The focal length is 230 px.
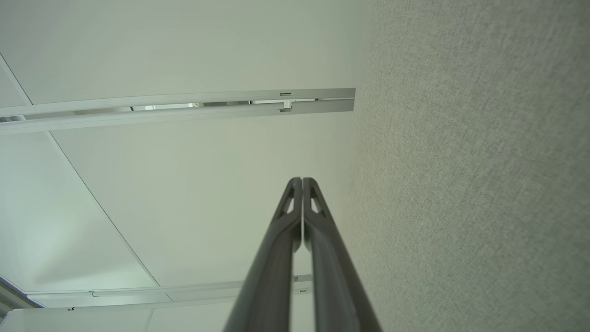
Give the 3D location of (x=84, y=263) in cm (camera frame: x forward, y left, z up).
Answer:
(103.0, 98.1, -46.4)

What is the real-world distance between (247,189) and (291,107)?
365 millimetres

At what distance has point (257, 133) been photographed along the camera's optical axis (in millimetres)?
761

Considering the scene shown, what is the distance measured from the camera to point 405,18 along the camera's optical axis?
219mm

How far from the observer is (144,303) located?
122.1 centimetres

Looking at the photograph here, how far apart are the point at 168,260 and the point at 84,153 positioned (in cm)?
61.6

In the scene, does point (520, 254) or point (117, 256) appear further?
point (117, 256)

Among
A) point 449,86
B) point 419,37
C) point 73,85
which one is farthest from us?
point 73,85

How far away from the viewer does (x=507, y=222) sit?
0.130 metres

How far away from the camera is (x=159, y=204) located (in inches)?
35.18

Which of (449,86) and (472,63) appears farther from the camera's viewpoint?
(449,86)

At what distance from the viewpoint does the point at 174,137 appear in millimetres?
748

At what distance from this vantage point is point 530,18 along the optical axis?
10.9 cm

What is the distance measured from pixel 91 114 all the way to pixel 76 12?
280 millimetres

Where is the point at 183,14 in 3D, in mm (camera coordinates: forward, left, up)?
(569, 279, 377)

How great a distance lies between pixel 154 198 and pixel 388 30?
0.940 m

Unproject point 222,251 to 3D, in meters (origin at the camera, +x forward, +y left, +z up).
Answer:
(1.078, 0.336, -0.413)

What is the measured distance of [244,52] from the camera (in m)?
0.626

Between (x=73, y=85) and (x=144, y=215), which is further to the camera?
(x=144, y=215)

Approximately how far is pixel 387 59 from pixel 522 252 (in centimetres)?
21.9

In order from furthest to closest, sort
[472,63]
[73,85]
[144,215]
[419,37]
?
[144,215] > [73,85] > [419,37] > [472,63]

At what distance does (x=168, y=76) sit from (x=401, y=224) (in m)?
0.695

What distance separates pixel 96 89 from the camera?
649 millimetres
